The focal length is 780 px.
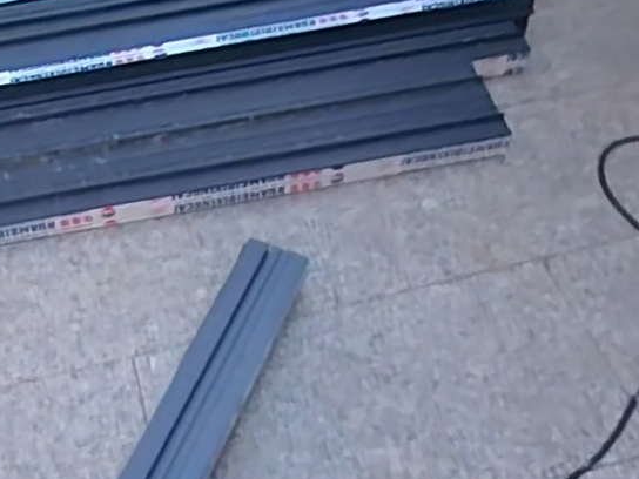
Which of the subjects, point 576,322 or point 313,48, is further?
point 313,48

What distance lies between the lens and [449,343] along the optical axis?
42.61 inches

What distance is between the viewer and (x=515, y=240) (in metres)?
1.214

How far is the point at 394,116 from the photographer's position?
127.7 cm

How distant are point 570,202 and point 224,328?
59.4 cm

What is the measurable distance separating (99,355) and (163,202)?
27.2cm

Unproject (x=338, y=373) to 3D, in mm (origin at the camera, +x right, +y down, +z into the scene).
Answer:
(22, 178, 1040)

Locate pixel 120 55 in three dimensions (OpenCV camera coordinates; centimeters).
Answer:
(-34.1, -31.4, 130.5)

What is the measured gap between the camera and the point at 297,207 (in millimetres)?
1216

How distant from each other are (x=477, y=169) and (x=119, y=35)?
0.643 metres

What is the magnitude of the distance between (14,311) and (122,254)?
180 millimetres

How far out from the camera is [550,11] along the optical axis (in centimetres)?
154.0

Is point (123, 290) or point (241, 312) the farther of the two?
point (123, 290)

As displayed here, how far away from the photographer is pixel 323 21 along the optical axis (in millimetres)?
1399

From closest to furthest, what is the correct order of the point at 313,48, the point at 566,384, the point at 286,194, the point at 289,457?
the point at 289,457
the point at 566,384
the point at 286,194
the point at 313,48

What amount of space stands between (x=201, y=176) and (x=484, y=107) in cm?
45.9

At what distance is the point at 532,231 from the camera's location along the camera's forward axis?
4.020ft

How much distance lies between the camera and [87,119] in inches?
48.96

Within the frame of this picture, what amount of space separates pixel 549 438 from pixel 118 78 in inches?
33.74

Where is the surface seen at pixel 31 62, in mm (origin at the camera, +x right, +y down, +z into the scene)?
(-493, -304, 1283)

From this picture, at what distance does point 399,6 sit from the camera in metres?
1.421

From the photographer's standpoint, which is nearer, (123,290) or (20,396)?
(20,396)

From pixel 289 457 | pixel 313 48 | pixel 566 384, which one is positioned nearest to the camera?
pixel 289 457
